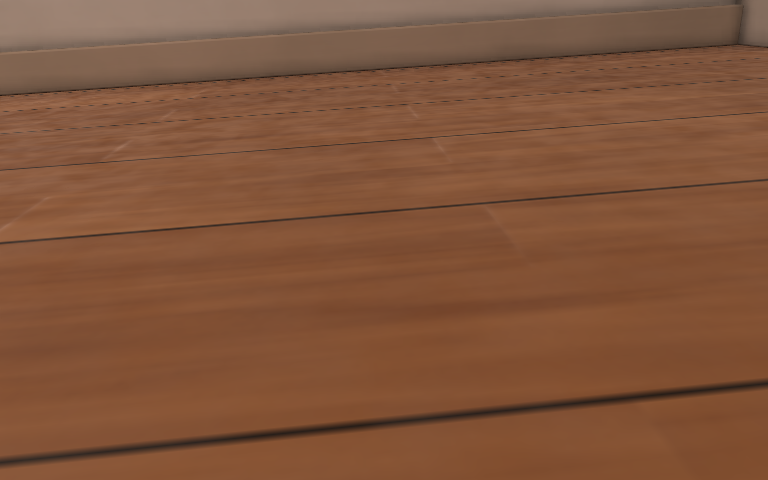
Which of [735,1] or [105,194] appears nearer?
[105,194]

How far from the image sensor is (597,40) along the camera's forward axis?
1375 millimetres

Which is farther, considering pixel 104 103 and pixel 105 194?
pixel 104 103

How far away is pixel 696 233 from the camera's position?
1.224ft

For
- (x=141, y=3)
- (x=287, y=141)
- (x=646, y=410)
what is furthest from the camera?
(x=141, y=3)

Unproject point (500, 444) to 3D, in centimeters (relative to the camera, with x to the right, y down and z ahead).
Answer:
(4.1, 7.2, 20.9)

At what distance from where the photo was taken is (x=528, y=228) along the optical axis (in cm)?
39.7

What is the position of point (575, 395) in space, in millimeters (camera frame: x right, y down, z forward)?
(74, 60, 231)

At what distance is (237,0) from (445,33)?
1.527 feet

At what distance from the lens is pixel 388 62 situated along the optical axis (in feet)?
4.442

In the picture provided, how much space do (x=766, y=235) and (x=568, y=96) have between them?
1.818ft

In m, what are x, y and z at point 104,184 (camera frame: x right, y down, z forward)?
(-0.265, -0.053, 0.566)

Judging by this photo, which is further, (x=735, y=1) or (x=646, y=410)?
(x=735, y=1)

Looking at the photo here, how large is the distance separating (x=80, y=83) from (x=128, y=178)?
35.15 inches

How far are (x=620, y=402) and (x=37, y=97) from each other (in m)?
1.359

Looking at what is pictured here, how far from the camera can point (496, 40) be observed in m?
1.356

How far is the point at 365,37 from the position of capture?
1.330 m

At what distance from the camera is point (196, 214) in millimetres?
466

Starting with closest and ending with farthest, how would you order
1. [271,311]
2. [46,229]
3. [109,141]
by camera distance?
1. [271,311]
2. [46,229]
3. [109,141]

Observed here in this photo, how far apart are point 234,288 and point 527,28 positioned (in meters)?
1.206

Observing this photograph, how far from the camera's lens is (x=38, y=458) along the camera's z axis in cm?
21.6

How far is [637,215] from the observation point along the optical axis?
1.339 feet

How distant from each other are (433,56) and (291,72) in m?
0.324
